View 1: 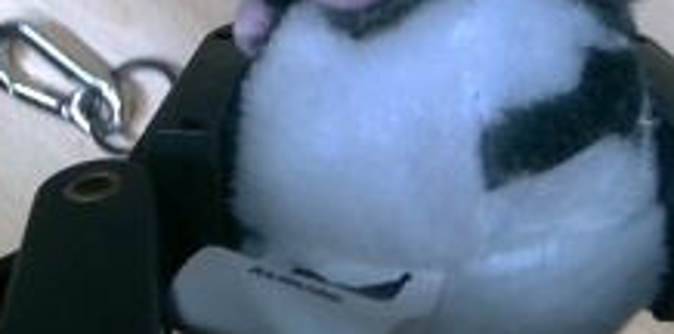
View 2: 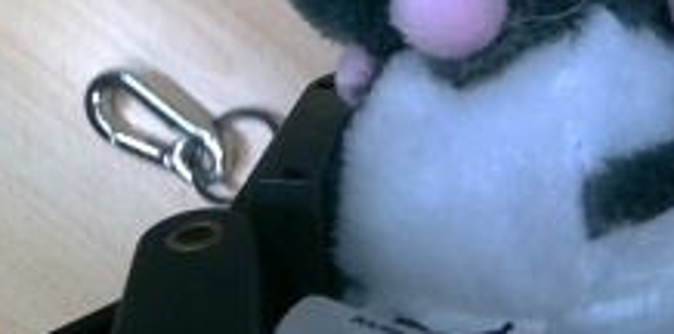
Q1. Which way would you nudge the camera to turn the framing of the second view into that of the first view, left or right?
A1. Right.

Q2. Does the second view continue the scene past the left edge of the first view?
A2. Yes.

